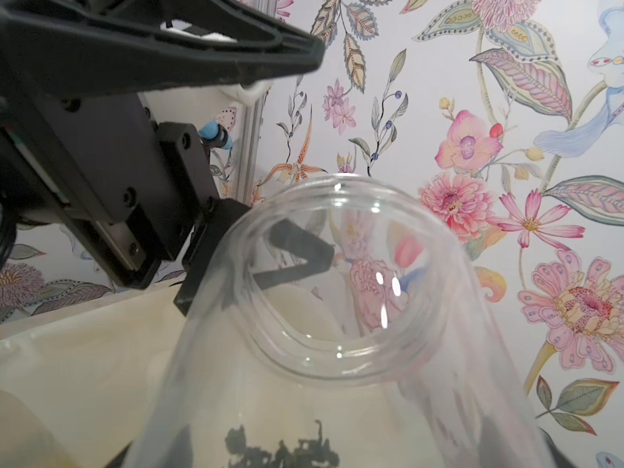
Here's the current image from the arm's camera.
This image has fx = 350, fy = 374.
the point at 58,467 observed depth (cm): 24.8
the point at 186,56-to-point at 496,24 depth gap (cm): 39.0
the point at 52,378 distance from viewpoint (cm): 23.4
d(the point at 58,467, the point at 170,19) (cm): 27.6
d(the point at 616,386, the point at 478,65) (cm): 44.9
